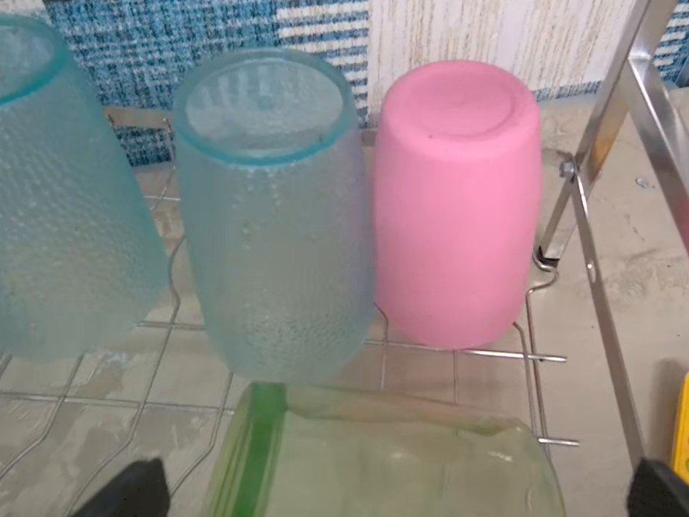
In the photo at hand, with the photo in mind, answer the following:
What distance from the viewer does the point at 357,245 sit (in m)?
0.185

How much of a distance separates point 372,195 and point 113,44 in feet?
0.841

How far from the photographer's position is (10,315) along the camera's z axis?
21.7 centimetres

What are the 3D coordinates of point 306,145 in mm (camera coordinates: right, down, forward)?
(-11, -32, 149)

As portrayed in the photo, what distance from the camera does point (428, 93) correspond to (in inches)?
7.20

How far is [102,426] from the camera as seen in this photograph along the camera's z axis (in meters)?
0.279

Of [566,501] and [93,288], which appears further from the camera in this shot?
[566,501]

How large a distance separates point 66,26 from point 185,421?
24.7 centimetres

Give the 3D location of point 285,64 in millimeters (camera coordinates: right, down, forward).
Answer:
(-20, -62, 170)

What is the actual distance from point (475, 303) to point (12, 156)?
6.77 inches

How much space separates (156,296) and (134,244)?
32mm

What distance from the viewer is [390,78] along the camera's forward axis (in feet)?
1.362

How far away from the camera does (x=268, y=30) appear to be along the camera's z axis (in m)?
0.363

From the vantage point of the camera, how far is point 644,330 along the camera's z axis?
11.79 inches

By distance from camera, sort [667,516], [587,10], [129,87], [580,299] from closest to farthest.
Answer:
[667,516]
[580,299]
[129,87]
[587,10]

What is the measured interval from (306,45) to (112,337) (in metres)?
0.241

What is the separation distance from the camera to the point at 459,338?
0.738 ft

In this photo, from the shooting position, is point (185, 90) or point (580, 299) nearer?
point (185, 90)

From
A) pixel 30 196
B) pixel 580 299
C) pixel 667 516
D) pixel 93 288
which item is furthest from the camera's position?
pixel 580 299

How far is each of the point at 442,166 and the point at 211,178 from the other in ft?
0.240

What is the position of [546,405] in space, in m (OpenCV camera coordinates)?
(0.113, 0.076, 0.275)

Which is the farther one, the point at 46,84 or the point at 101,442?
the point at 101,442

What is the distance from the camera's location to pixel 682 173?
0.534 ft
